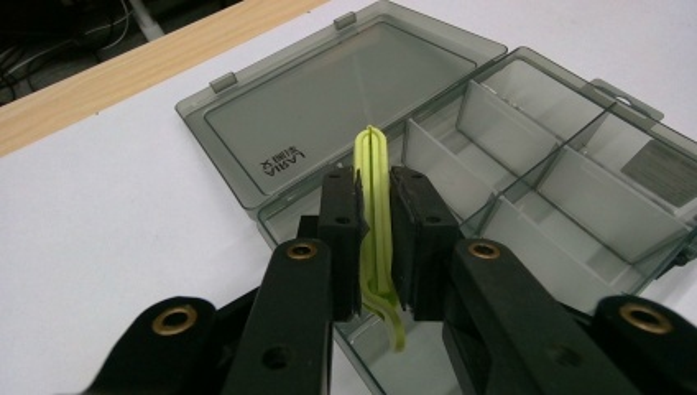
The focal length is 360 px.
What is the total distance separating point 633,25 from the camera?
28.9cm

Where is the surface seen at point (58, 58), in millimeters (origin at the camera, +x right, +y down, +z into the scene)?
(-1172, -562, 1428)

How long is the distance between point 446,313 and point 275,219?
0.427ft

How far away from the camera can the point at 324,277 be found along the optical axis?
6.6 cm

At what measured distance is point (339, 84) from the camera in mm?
269

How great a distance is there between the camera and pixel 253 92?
0.27m

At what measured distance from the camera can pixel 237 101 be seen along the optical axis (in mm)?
262

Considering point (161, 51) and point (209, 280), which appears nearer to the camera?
point (209, 280)

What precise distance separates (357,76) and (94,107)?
22.1cm

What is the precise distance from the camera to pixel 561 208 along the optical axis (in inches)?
8.02

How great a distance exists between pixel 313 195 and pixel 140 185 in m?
0.12

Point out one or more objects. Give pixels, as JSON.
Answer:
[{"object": "yellow-green rubber band", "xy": [373, 198]}]

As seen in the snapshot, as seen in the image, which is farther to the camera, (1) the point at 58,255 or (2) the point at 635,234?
(1) the point at 58,255

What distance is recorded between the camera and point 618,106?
195 millimetres

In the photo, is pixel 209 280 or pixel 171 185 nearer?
pixel 209 280

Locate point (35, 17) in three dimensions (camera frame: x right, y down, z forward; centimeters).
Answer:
(-117.8, -67.8, 133.5)

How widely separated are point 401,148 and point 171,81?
201 mm

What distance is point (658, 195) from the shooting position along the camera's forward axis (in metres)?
0.20
